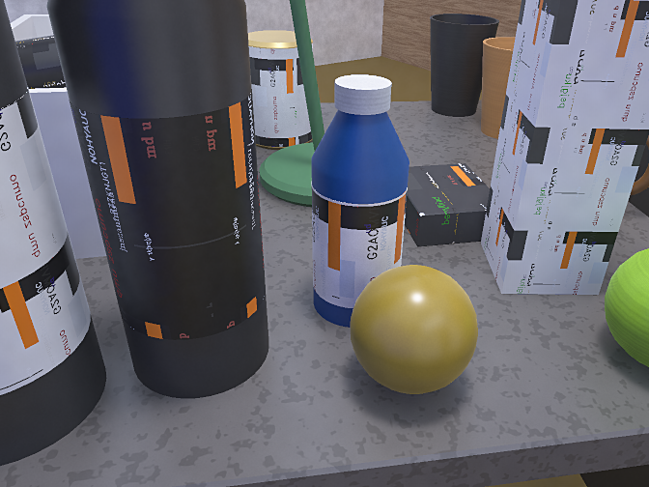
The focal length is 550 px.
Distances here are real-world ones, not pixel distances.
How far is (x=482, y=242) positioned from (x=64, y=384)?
0.297m

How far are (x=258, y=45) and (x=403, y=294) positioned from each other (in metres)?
0.366

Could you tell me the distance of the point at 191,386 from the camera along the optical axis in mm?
288

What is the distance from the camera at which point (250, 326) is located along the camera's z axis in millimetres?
290

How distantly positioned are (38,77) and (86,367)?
0.279 metres

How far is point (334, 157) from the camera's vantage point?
0.961ft

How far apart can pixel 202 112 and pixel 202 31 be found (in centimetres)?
3.0

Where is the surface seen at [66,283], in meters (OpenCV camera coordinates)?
(-0.116, 0.018, 0.255)

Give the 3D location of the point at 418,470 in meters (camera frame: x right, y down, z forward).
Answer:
(0.045, 0.108, 0.261)

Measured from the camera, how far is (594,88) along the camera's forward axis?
296 mm

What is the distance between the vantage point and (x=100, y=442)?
0.270 metres

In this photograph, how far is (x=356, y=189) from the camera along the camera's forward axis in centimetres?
29.2

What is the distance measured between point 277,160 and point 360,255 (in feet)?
0.770

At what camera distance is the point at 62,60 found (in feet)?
0.719

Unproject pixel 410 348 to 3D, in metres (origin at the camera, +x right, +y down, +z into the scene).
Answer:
(0.040, 0.049, 0.255)

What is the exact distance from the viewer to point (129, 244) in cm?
24.8

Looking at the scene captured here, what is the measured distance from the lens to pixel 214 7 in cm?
20.9

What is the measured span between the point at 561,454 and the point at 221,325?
0.182m
